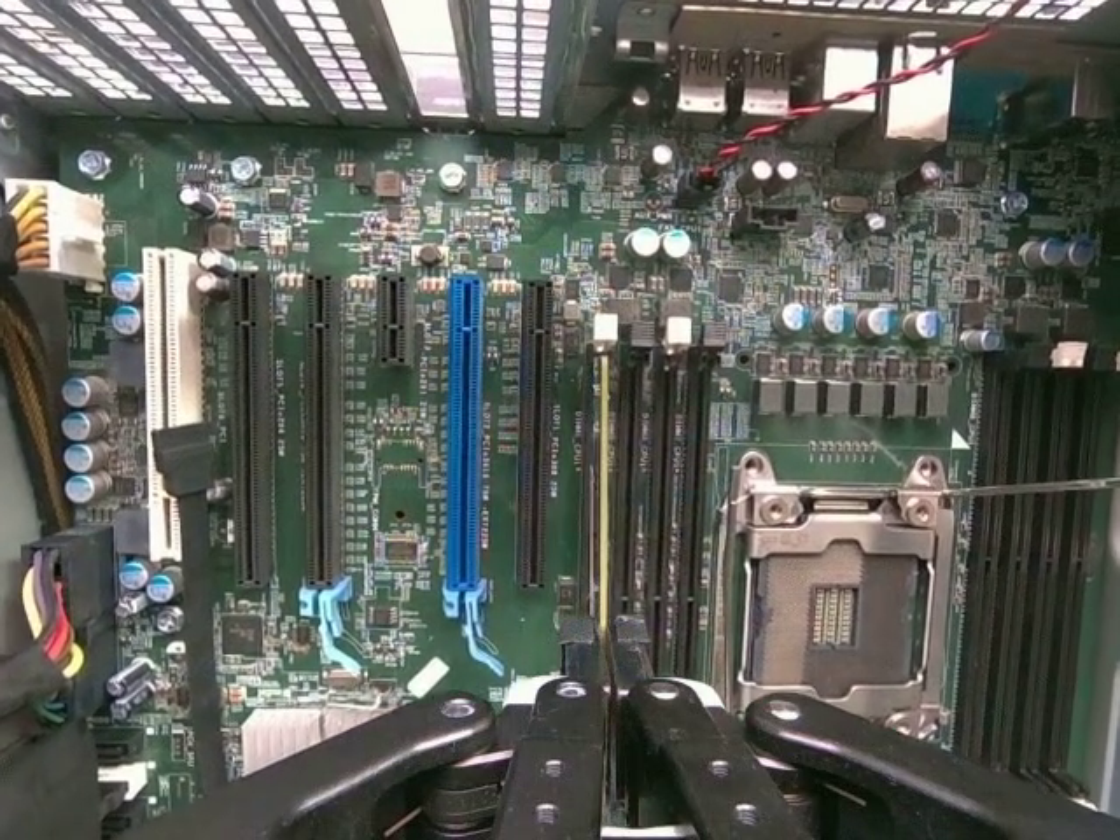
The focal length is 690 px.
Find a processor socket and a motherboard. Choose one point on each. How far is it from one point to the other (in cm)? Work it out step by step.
Processor socket: pixel (846, 564), depth ≈ 21.3 cm
Motherboard: pixel (515, 385), depth ≈ 20.6 cm
Gap in the image plane ≈ 11.6 cm
Depth gap = 21.3 − 20.6 = 0.7 cm
Straight-line distance = √(gap in the image plane² + depth gap²) = √(11.6² + 0.7²) = 11.6 cm
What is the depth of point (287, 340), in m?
0.200
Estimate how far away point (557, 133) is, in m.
0.201
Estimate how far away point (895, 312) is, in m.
0.210
